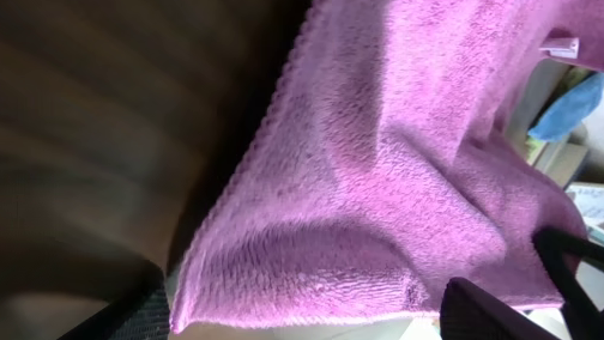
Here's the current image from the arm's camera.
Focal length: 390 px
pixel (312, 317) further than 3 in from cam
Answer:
yes
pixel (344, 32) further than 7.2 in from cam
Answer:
no
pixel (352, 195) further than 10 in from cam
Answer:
no
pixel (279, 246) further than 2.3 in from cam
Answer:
yes
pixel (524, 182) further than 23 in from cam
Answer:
no
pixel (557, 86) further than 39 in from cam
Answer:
no
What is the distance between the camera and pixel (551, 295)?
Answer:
8.9 in
